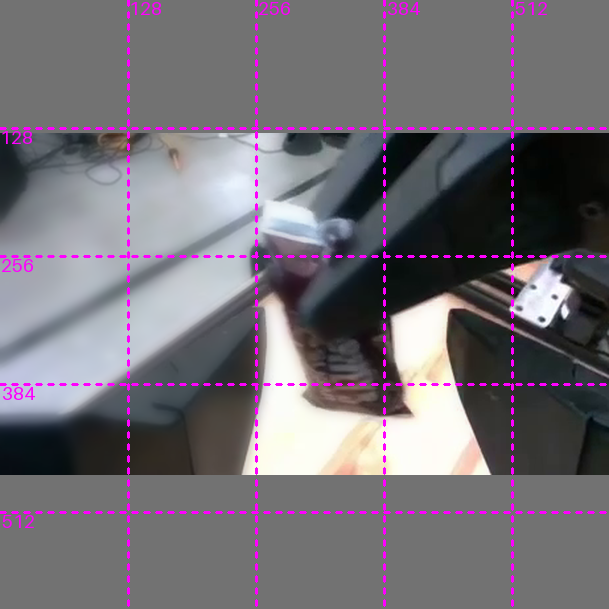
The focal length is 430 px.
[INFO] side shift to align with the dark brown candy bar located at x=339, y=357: 5 millimetres left
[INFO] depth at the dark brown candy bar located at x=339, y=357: 99 millimetres
